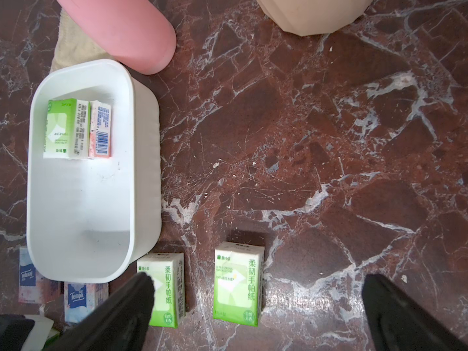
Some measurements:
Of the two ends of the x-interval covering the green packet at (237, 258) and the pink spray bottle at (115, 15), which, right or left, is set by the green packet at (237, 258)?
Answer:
right
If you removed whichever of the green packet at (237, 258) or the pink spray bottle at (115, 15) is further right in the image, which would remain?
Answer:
the pink spray bottle
